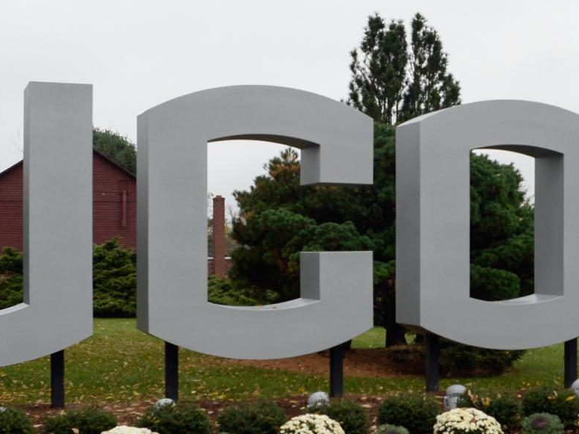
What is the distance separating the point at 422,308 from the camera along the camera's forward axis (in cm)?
1064

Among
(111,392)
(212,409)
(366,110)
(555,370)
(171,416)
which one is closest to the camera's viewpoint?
(171,416)

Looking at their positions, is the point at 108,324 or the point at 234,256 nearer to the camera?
the point at 234,256

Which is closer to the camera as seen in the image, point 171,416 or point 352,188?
point 171,416

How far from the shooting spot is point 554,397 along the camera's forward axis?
929cm

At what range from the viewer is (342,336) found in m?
10.8

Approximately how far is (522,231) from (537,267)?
11.1 feet

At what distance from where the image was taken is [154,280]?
10.2 m

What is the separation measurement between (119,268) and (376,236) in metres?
15.9

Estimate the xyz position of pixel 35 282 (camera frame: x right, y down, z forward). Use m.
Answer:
(-2.48, 0.66, 10.18)

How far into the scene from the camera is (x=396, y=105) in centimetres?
2382

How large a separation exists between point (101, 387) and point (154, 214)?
16.1 ft

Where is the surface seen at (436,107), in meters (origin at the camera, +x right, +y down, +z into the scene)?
(3.57, -2.66, 23.40)

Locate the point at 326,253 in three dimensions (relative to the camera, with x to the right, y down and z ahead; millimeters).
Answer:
(416, 396, 10658)

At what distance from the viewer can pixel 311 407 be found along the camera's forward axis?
9481 mm

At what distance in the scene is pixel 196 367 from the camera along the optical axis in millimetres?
16264

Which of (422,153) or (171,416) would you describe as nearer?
(171,416)

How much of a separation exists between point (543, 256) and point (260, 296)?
24.1 ft

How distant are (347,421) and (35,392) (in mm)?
6217

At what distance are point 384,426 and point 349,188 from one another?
7.01 m

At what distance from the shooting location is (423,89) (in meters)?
23.8

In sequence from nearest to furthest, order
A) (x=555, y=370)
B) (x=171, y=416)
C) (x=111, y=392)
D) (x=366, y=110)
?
(x=171, y=416)
(x=111, y=392)
(x=555, y=370)
(x=366, y=110)

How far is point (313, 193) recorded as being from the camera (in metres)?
15.5
